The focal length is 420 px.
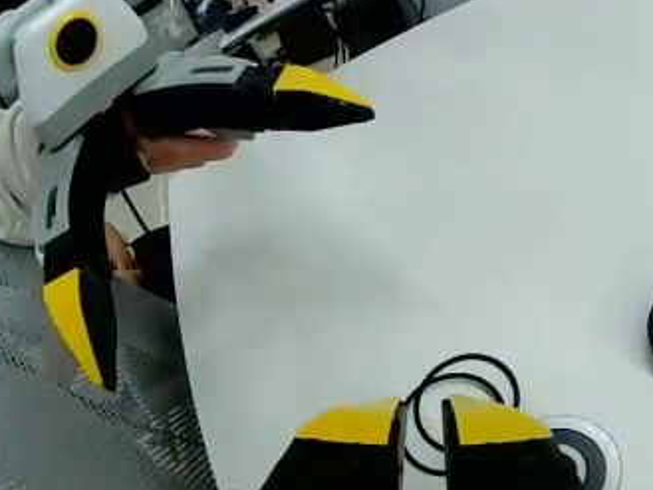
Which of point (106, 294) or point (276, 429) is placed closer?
point (106, 294)

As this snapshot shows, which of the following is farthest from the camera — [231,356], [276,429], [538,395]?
[231,356]

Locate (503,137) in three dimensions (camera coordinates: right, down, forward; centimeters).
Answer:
(11.8, -7.2, 25.8)

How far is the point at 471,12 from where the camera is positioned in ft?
1.660

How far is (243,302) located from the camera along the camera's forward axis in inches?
10.51

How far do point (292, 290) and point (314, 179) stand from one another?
118mm

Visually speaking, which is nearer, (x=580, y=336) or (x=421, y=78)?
(x=580, y=336)

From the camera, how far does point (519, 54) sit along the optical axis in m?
0.343

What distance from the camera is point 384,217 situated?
25.9cm

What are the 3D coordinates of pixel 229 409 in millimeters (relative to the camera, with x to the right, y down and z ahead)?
(-54, 87, 207)

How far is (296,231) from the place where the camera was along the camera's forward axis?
29.6 centimetres

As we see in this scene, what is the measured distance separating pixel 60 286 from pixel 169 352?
14.9 centimetres

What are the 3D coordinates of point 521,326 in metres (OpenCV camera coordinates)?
(0.080, 0.036, 0.160)

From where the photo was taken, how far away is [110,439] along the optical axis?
194 mm

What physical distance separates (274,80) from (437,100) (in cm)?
20.7

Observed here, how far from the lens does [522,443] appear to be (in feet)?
0.256

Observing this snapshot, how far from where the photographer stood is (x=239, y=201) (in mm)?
378

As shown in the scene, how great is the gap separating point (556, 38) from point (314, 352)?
369 mm

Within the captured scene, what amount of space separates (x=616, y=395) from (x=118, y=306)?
0.963 ft

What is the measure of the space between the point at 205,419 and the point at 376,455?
0.164 metres

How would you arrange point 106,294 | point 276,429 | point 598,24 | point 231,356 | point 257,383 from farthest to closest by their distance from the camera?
1. point 598,24
2. point 231,356
3. point 257,383
4. point 276,429
5. point 106,294

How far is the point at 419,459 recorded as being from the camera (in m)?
0.143

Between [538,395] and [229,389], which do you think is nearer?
[538,395]
